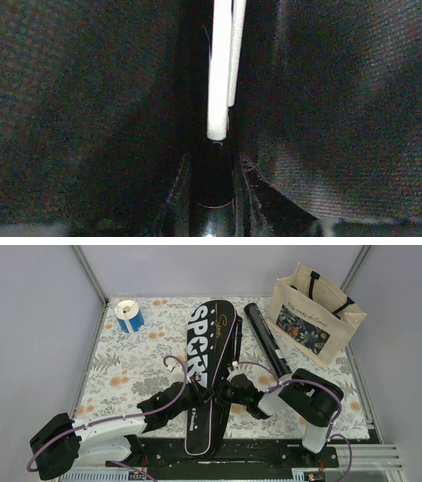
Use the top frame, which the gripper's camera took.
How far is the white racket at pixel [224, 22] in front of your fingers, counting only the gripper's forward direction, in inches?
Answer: 1.0in.
